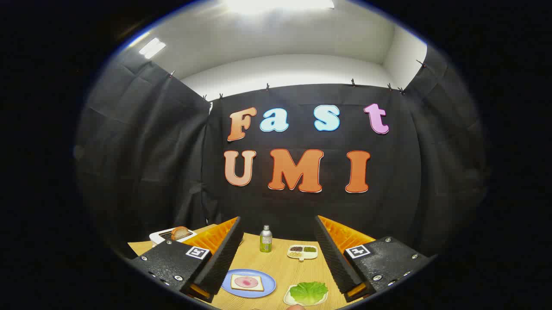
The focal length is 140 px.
Pixel (305, 103) has a depth from the camera of 105.1 cm.
The camera's distance to the white divided dish at (302, 252) comes out to 57.8 cm.
Between pixel (220, 204) and the small green bottle at (266, 239), the lens is nearest to the small green bottle at (266, 239).
